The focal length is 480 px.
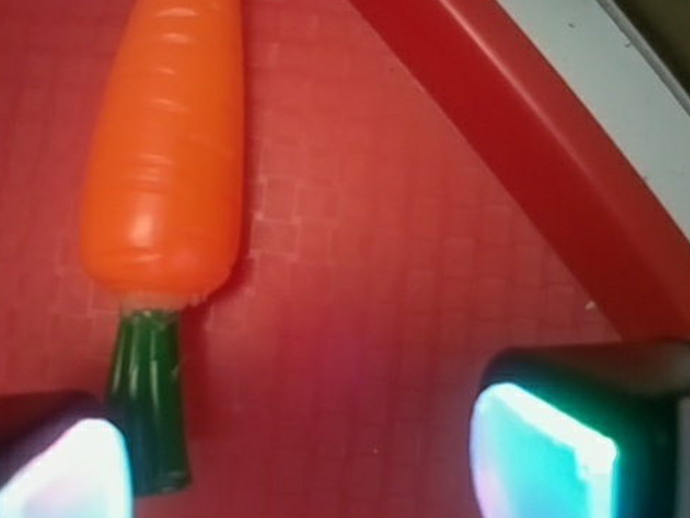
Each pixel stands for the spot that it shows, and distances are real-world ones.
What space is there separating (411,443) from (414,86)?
3.40 inches

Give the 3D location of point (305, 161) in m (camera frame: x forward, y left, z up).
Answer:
(0.114, 0.009, 0.023)

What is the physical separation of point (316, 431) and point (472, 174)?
7.2 cm

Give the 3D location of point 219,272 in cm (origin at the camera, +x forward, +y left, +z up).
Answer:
(9.5, 2.5, -0.3)

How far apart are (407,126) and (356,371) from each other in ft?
0.197

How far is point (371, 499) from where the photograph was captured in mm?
111

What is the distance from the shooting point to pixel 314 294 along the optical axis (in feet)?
0.367

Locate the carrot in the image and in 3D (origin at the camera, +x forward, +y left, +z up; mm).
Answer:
(169, 116), at (93, 35, 29)

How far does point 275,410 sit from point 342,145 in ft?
0.211

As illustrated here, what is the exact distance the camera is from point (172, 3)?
98 mm

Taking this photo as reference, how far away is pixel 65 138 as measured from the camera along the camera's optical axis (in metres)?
0.105

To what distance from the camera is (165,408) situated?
0.087m

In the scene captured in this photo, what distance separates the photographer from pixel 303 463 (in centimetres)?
10.9

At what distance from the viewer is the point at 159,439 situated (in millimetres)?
85

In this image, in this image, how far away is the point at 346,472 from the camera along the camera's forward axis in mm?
111
